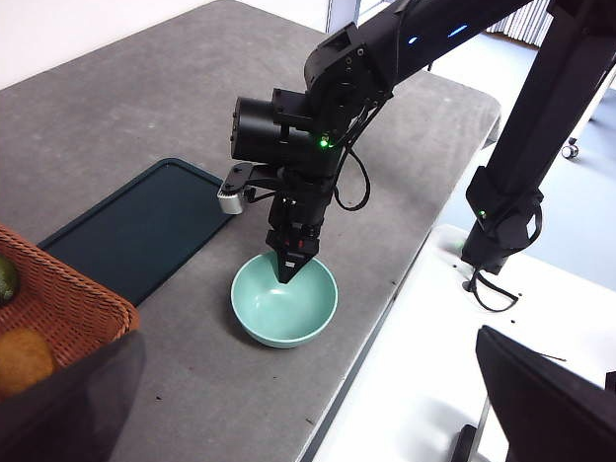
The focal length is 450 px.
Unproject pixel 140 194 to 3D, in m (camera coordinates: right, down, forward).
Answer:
(-0.245, -0.053, 0.663)

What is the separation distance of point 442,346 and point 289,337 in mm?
189

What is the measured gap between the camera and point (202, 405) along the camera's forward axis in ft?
1.53

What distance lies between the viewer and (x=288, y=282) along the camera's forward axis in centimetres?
56.2

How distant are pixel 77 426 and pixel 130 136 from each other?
29.06 inches

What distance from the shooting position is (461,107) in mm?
954

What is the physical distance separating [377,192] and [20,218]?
1.700 feet

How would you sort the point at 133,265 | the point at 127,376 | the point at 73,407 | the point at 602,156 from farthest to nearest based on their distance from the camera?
the point at 602,156, the point at 133,265, the point at 127,376, the point at 73,407

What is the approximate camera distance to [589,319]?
59.1cm

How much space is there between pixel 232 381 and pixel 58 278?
218mm

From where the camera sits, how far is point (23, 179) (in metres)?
0.66

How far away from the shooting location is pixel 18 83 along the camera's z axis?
0.82m

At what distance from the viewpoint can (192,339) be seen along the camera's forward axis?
518mm

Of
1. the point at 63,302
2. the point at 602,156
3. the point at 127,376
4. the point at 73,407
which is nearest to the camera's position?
the point at 73,407

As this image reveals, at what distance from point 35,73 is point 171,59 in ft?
0.83

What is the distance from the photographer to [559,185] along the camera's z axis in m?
2.07

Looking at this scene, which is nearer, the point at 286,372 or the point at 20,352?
the point at 20,352

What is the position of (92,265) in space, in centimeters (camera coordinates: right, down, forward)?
(-27.1, 4.3, 56.9)

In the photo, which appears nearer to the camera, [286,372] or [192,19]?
[286,372]

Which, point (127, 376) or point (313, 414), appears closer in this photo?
point (127, 376)

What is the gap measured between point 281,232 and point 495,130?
0.67m

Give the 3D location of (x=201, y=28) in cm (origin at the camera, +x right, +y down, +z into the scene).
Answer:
(-24.8, -47.6, 106.0)

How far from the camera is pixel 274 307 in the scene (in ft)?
1.81
